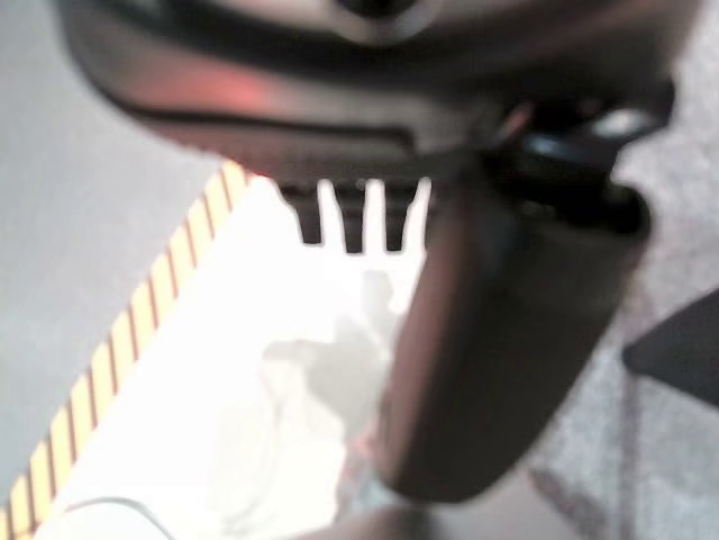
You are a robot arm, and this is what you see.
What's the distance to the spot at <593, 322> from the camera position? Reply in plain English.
The z-distance from the camera to the spot at <593, 322> is 6.0 cm.
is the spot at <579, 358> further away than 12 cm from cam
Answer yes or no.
No
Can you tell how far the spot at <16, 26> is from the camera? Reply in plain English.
Looking through the camera, the spot at <16, 26> is about 75.8 cm away.
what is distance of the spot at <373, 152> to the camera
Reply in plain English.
The distance between the lens and the spot at <373, 152> is 5.8 cm.
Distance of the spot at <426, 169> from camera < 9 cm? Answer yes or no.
Yes
